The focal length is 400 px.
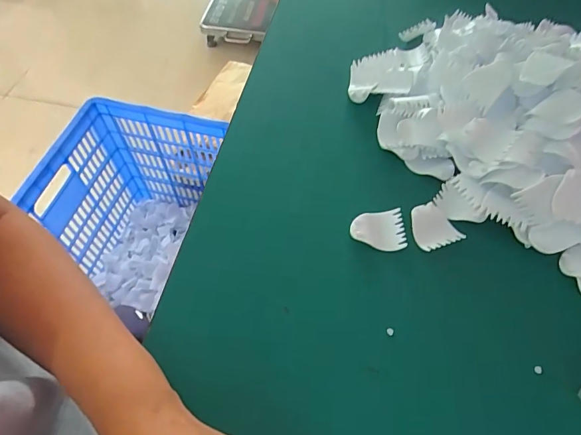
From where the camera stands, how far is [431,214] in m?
0.376

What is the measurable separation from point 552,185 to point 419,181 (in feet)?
0.373

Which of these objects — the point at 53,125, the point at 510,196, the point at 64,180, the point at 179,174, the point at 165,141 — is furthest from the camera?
the point at 53,125

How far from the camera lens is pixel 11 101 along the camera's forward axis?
1.374 meters

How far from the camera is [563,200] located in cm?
33.3

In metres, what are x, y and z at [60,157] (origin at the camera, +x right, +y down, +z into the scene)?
(-0.487, -0.127, 0.842)

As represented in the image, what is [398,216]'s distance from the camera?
36.8 centimetres

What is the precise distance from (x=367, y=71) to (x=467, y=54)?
0.109 metres

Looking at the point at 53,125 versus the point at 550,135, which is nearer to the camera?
the point at 550,135

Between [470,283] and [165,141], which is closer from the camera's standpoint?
[470,283]

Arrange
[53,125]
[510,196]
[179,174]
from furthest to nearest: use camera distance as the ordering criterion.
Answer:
[53,125] > [179,174] > [510,196]

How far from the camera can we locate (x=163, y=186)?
1.141m

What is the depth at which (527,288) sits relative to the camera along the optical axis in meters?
0.349

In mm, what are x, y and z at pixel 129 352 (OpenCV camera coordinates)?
(-109, 91, 270)

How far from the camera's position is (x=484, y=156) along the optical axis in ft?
1.208

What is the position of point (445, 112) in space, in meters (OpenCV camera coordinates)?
(0.154, -0.104, 0.394)

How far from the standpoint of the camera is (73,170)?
35.52 inches

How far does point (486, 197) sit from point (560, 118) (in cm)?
9.3

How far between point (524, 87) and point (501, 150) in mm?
71

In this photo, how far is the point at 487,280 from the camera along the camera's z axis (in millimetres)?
360

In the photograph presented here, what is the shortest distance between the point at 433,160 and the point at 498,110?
74 mm

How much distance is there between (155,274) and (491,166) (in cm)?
87.5
